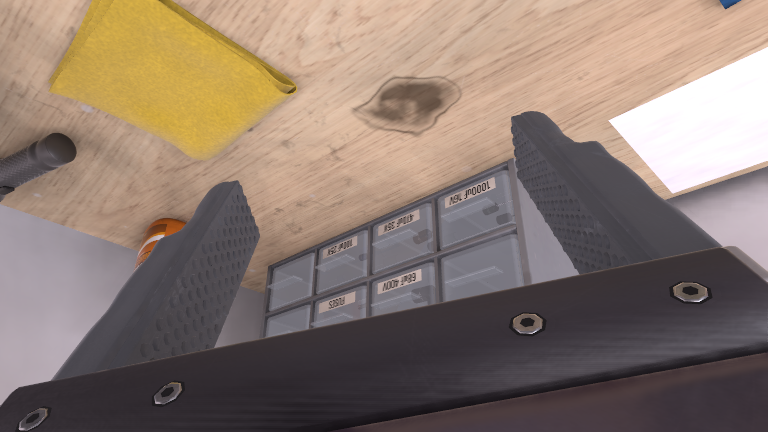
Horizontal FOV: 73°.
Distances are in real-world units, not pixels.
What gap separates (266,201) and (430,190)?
0.619ft

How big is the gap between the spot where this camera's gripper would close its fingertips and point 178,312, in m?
0.085

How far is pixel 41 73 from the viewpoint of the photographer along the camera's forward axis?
0.424 m

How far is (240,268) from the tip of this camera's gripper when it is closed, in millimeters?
57

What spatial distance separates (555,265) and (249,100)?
1.062ft

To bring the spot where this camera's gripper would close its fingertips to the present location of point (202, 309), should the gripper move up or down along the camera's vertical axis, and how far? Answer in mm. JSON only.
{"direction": "down", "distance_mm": 38}

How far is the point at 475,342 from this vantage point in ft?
0.220

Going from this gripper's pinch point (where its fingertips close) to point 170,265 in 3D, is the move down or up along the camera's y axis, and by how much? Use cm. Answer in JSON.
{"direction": "down", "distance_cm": 2.6}

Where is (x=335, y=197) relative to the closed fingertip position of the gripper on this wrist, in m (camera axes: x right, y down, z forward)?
(-0.053, -0.008, 0.403)

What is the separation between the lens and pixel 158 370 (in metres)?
0.078

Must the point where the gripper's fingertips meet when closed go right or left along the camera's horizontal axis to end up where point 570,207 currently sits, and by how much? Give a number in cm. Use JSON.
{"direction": "right", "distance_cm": 4.6}

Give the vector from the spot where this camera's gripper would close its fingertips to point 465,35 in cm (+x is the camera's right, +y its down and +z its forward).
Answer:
(6.3, -12.2, 20.2)

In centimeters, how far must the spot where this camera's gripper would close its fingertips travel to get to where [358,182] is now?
37.7

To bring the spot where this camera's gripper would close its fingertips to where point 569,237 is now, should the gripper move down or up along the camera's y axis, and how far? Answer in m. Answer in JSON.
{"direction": "down", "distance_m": 0.019}

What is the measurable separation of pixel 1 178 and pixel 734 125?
0.695m

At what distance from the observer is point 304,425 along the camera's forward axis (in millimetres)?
62

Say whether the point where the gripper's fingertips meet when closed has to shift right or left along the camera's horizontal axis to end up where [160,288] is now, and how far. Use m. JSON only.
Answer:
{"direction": "left", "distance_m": 0.052}

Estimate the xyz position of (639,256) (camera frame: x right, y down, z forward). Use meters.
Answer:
(0.046, 0.007, 0.093)

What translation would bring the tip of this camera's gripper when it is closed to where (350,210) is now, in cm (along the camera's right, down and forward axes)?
(-3.8, 0.7, 42.8)

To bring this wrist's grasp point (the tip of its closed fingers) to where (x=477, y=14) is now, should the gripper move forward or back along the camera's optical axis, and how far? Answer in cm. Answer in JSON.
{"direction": "forward", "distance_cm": 18.6}
